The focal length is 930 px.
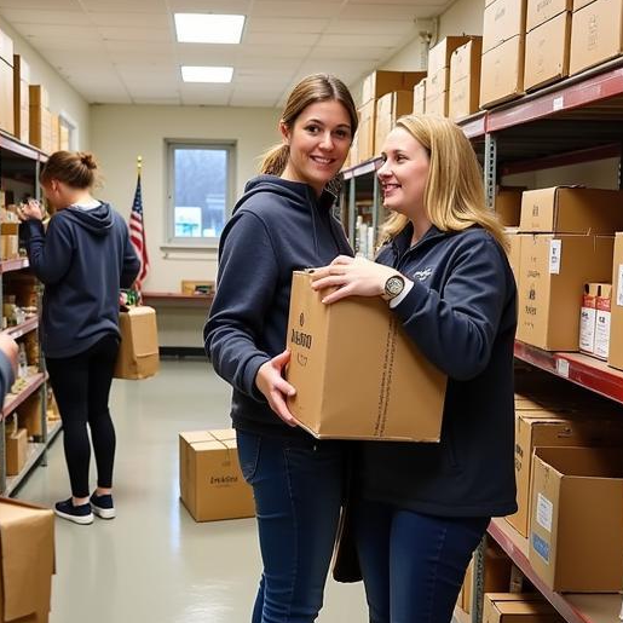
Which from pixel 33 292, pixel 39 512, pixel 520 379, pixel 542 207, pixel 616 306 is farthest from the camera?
pixel 33 292

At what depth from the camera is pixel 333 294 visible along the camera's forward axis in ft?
5.70

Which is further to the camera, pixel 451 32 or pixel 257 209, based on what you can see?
pixel 451 32

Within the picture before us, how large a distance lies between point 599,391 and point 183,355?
9.47 metres

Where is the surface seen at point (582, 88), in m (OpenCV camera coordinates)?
(0.62, -0.51, 2.23)

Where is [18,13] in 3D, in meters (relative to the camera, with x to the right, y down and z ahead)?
(-2.12, -2.14, 6.80)

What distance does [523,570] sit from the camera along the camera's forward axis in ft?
8.29

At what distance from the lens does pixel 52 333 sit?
173 inches

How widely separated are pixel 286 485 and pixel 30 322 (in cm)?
402

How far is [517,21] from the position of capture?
2828 mm

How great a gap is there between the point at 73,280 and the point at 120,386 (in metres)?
4.48

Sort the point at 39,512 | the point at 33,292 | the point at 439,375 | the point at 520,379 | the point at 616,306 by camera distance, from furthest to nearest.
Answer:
the point at 33,292 → the point at 520,379 → the point at 616,306 → the point at 439,375 → the point at 39,512

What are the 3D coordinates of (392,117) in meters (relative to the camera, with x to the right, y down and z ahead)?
(0.44, -1.06, 5.26)

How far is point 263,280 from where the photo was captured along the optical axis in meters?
2.05

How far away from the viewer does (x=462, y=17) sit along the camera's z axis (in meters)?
6.11

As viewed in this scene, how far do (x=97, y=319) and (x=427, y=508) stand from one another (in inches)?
111

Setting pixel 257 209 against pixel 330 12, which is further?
pixel 330 12

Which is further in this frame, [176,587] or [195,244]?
[195,244]

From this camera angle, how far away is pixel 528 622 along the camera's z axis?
8.71 ft

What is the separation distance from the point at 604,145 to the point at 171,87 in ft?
24.1

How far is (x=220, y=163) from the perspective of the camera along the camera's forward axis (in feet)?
39.1

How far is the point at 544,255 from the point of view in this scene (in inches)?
98.3

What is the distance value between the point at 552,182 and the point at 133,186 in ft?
25.9
